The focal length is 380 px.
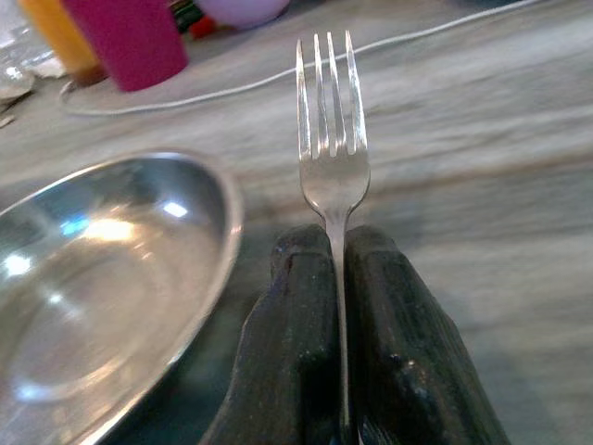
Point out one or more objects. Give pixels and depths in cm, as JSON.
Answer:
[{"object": "metal fork", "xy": [332, 157], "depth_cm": 13.6}, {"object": "steel bowl", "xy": [103, 306], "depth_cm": 15.7}]

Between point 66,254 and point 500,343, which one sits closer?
point 500,343

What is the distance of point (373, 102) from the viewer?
221 mm

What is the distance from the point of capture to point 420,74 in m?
0.230

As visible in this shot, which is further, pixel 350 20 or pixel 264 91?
pixel 350 20

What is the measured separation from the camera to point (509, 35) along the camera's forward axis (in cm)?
23.3

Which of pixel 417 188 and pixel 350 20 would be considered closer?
pixel 417 188

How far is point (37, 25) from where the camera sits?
42.4cm

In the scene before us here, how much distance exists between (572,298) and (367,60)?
21.4cm

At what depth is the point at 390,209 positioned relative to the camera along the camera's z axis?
14.9cm

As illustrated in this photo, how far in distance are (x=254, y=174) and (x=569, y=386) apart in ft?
0.500

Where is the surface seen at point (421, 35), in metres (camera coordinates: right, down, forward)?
(0.091, -0.133, 0.273)

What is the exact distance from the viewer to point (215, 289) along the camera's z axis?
11.1 centimetres

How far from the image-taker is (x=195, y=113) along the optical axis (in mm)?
291

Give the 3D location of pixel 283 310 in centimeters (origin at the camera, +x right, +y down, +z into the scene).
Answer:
(-0.2, 1.6, 6.4)

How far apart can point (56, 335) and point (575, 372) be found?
0.179 metres

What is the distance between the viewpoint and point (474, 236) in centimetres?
12.9

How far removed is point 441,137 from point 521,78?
0.204 ft
